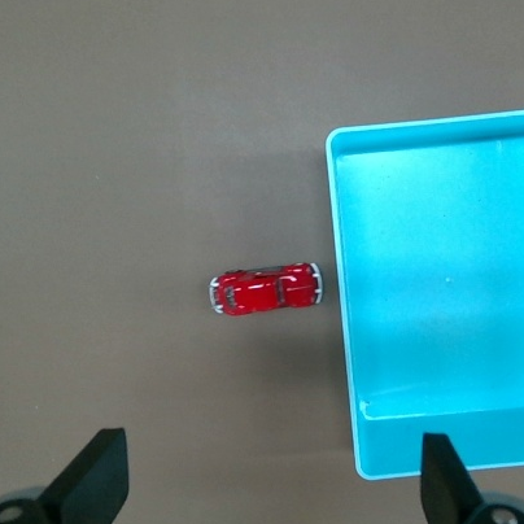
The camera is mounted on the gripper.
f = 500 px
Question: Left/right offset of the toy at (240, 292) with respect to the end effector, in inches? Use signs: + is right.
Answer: -2.2

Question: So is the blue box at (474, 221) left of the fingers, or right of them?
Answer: right

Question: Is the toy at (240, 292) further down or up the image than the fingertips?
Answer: up

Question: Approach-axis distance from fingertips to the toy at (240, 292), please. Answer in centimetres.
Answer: 33.9

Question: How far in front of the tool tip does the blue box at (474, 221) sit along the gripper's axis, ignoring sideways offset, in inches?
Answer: 14.6

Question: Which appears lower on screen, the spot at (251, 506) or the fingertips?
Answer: the spot at (251, 506)

